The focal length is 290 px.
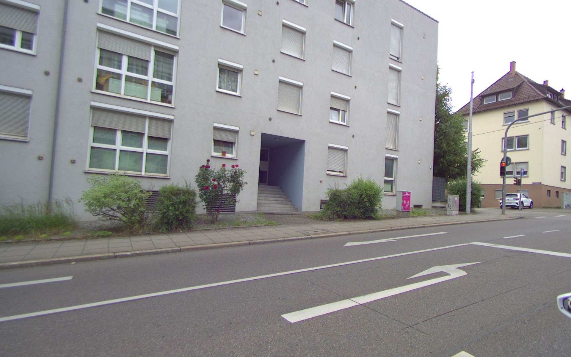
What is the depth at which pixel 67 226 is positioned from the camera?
8678mm

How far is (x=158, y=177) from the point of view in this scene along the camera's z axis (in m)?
11.5

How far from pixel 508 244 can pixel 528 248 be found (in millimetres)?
565

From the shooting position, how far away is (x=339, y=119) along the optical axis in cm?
1654

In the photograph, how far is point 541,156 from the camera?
31.3m

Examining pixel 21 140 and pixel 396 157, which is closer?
pixel 21 140

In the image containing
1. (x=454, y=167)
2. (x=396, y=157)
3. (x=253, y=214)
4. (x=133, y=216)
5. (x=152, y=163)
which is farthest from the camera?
(x=454, y=167)

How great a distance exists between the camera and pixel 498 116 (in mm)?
34558

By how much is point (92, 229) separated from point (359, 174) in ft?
43.0

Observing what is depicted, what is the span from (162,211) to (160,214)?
0.10 meters

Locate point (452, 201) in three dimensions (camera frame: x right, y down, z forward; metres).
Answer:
(9.41, 1.13, 16.75)

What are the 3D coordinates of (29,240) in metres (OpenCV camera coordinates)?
(-6.47, 1.45, 7.34)

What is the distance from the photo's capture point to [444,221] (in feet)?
43.3

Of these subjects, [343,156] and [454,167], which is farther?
[454,167]

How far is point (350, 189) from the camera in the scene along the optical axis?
12897 millimetres

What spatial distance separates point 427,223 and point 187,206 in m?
9.74

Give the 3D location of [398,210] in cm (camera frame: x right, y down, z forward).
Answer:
(553, 140, 1455)

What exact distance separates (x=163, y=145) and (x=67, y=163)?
10.5 feet

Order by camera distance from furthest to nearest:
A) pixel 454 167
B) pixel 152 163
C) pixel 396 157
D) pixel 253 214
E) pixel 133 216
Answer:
pixel 454 167
pixel 396 157
pixel 253 214
pixel 152 163
pixel 133 216

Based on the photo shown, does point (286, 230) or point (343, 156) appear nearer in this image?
point (286, 230)

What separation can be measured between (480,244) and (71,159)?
1292 cm

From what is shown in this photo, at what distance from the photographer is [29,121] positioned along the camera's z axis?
9488mm

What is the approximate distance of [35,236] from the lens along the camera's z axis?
7.61 meters
